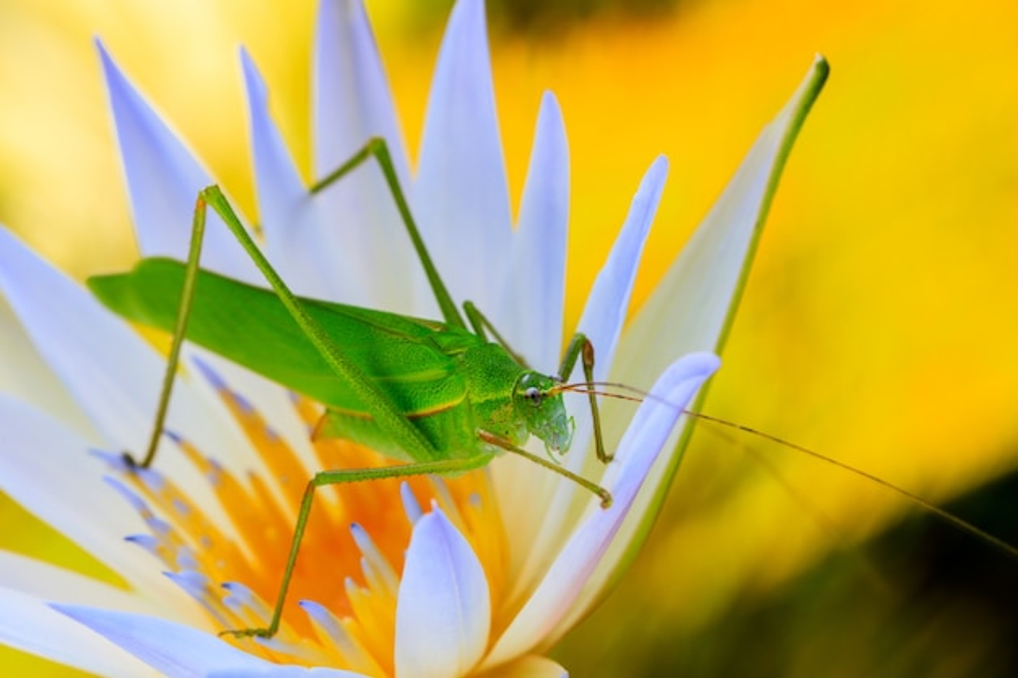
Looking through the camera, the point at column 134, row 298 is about 0.14 m away.
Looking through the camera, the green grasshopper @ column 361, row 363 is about 0.14 m away.
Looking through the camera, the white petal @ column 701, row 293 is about 0.13 m away.
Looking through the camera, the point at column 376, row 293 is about 0.15 m away.
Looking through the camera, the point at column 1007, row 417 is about 0.13 m away.
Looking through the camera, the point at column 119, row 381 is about 0.15 m away.
